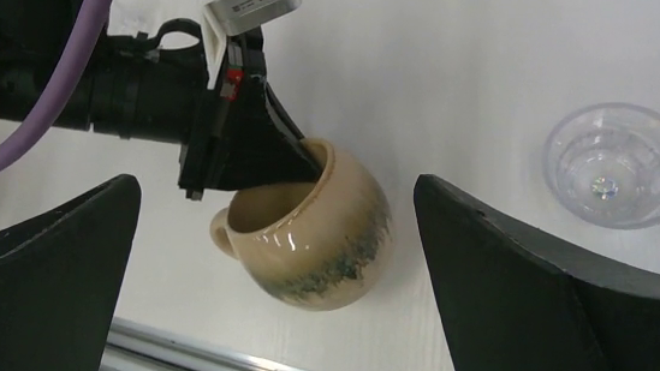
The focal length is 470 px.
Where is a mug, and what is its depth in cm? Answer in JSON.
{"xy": [317, 240], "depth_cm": 25.9}
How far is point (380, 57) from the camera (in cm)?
38.8
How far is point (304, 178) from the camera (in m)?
0.305
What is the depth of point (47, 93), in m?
0.157
